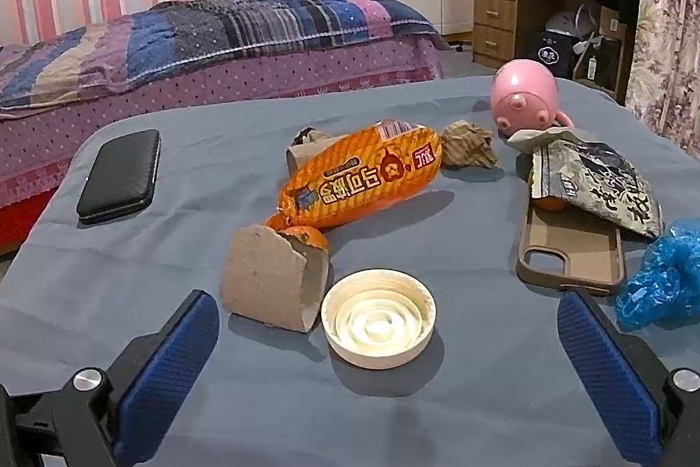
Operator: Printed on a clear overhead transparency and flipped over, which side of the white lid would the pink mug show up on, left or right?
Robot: Left.
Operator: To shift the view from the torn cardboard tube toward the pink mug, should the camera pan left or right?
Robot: Right.
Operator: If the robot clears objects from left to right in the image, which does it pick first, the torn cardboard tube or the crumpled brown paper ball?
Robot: The torn cardboard tube.
